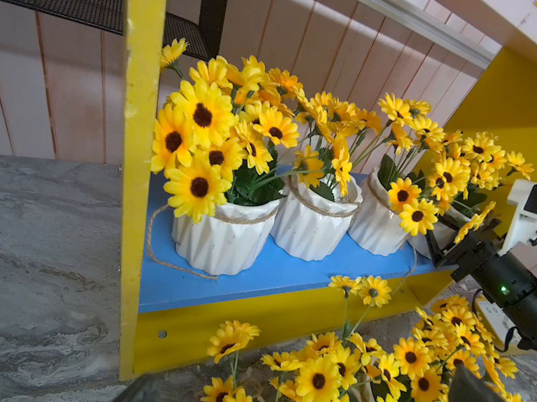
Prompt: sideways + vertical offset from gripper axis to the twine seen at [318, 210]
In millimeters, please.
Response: 14 millimeters right, 39 millimeters down

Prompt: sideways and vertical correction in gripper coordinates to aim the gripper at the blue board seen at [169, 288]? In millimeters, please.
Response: 114 millimeters left, 76 millimeters down

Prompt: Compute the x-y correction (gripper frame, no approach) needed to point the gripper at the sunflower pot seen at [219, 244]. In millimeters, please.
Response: 71 millimeters left, 44 millimeters down

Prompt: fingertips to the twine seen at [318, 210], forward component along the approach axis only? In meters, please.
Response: approximately 0.200 meters

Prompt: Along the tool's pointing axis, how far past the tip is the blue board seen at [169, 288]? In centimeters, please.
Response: approximately 13.4 centimeters

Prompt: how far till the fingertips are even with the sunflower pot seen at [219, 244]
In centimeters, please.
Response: approximately 14.8 centimeters

